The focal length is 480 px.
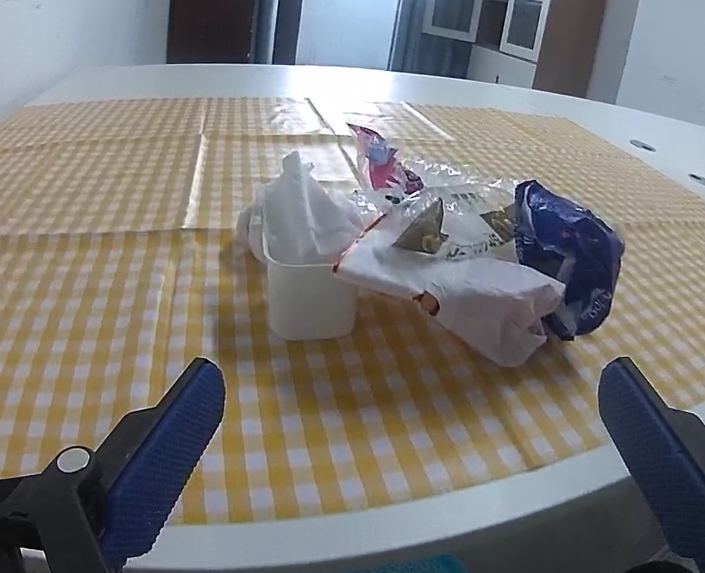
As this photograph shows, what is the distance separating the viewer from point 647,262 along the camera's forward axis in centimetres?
43.3

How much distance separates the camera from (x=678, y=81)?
7.013ft

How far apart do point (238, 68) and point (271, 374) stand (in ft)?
3.261

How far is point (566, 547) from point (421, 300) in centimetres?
88.5

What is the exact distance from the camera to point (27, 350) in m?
0.254

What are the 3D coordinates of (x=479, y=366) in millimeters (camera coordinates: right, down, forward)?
(80, 52, 293)

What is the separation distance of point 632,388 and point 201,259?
0.325 metres

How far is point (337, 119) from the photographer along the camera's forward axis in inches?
28.45

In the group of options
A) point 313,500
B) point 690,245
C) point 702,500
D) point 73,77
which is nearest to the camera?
point 702,500

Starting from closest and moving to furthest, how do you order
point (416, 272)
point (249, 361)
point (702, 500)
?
point (702, 500) < point (416, 272) < point (249, 361)

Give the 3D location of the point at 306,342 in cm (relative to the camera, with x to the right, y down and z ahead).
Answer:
(-2.9, 3.5, 29.7)

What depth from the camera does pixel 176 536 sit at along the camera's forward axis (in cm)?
18.1

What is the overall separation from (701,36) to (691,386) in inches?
115.56

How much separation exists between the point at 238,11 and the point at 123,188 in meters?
2.085

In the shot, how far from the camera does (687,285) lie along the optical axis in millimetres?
402

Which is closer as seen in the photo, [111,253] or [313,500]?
[313,500]

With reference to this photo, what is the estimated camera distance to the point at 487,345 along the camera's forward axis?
270 millimetres

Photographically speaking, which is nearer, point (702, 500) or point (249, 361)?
point (702, 500)

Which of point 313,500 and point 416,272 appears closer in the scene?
point 313,500

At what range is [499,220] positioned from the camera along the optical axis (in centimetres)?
33.3

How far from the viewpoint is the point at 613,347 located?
1.043 ft

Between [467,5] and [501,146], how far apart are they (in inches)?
112.18

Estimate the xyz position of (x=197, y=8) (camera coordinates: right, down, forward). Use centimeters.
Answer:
(-83.1, -136.9, 201.3)
